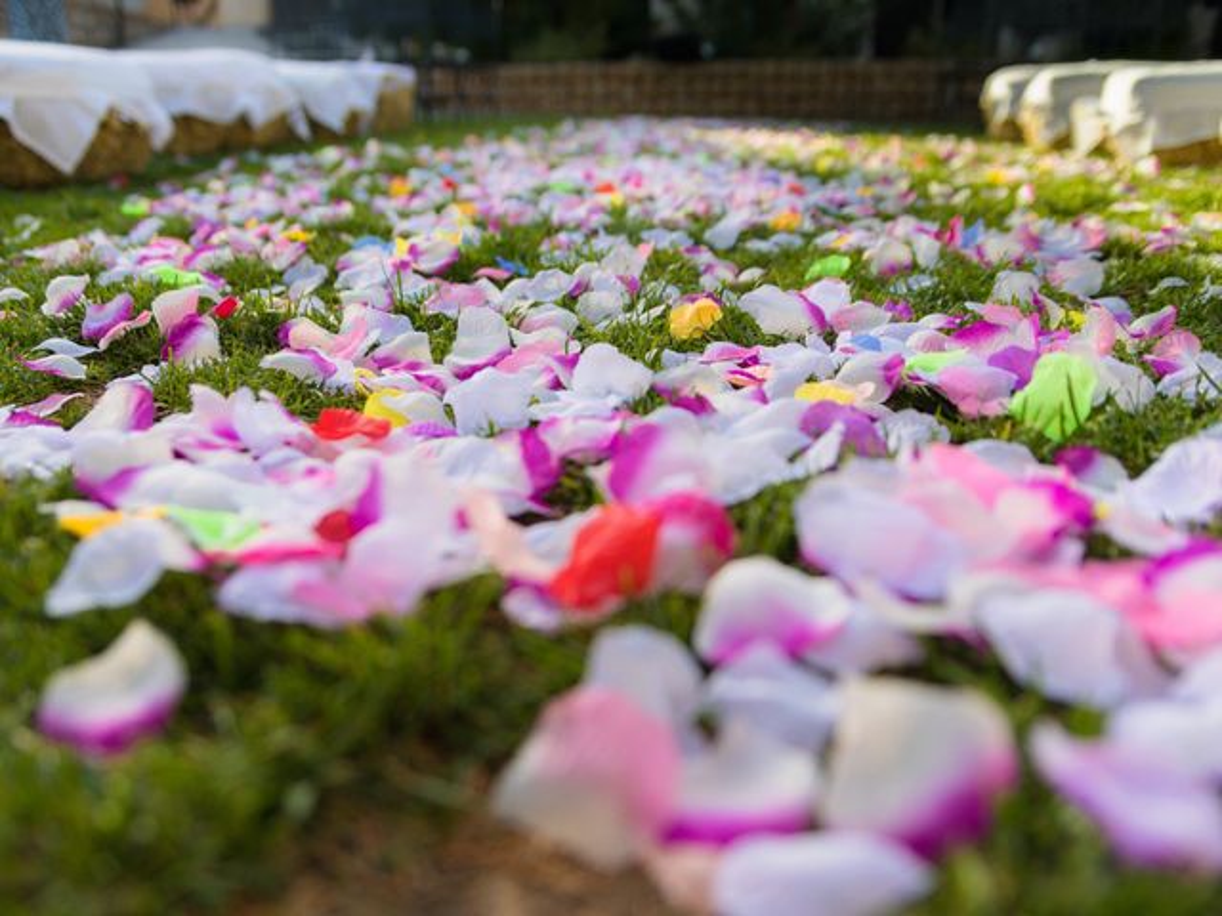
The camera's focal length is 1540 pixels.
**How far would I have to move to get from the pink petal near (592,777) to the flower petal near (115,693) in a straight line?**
About 5.0 inches.

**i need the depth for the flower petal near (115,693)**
About 15.7 inches.

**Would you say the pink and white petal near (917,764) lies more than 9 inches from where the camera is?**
Yes.

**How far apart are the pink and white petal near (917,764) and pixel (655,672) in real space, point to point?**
About 2.7 inches.

